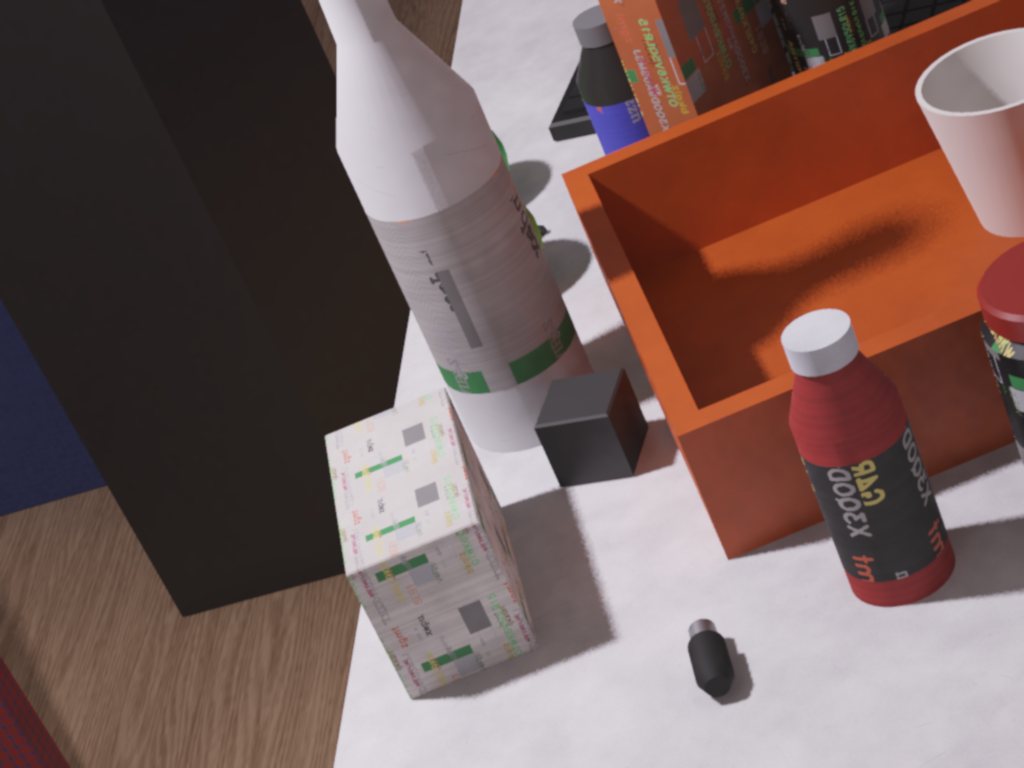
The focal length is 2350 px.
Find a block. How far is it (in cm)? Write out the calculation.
Position in the image: (592, 428)
Opposite edges: (582, 375), (600, 480)
Size in pixels = √((600 − 582)² + (480 − 375)²) = 107 px
Physical size ≈ 5.5 cm
Distance = focal length × physical size ÷ size in pixels = 2350 × 5.5 ÷ 107 = 120.8 cm
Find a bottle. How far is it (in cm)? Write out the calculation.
Position in the image: (864, 465)
Opposite edges: (810, 313), (912, 602)
Size in pixels = √((912 − 810)² + (602 − 313)²) = 306 px
Physical size ≈ 14.0 cm
Distance = focal length × physical size ÷ size in pixels = 2350 × 14.0 ÷ 306 = 107.5 cm
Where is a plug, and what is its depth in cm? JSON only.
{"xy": [710, 658], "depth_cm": 102.4}
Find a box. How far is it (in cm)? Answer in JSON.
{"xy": [427, 544], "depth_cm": 106.6}
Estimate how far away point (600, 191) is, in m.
1.321
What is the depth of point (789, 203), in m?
1.344
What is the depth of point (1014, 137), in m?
1.190
